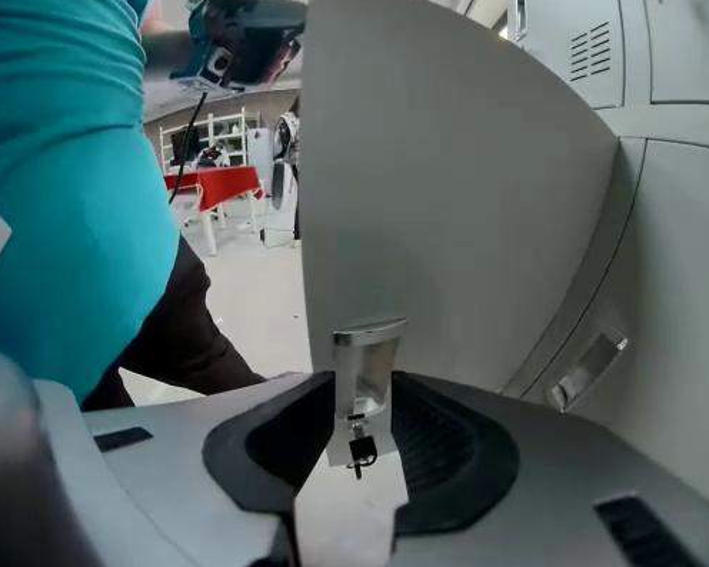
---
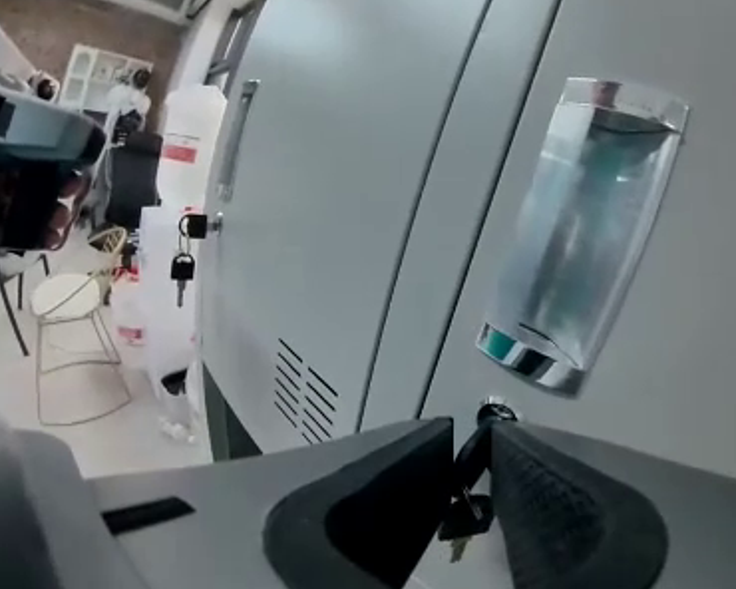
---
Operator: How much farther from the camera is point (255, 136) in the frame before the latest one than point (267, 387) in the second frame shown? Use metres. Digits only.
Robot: 3.72
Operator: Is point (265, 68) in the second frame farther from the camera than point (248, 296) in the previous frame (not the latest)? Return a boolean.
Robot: False
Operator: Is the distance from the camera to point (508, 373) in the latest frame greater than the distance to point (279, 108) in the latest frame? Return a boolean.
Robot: False
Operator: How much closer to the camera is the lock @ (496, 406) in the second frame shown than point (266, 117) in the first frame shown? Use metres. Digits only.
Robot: 4.02
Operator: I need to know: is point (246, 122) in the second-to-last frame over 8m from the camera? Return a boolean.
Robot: False
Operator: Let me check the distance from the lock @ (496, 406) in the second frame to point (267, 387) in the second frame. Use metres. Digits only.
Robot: 0.19
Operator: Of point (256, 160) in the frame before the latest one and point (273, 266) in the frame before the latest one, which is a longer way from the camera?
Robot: point (256, 160) in the frame before the latest one
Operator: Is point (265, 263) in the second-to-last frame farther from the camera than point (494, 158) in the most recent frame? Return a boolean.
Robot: True
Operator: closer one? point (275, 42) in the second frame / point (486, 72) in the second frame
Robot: point (486, 72) in the second frame
